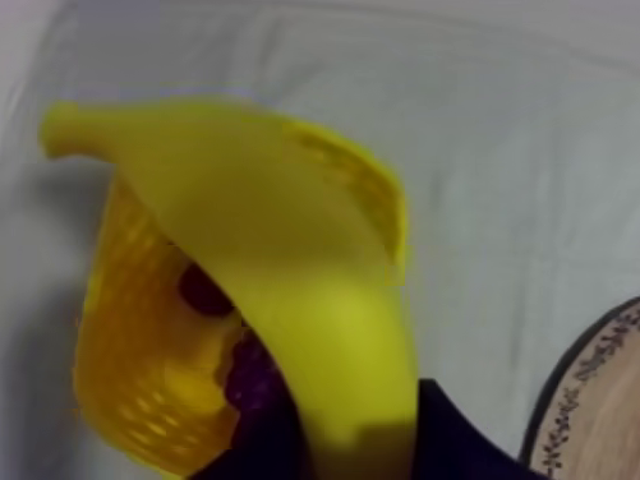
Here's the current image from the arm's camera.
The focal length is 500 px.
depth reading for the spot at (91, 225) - 0.420 m
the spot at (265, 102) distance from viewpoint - 0.438 m
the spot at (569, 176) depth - 0.430 m
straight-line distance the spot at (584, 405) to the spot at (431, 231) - 0.221 m
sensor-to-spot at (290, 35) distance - 0.451 m
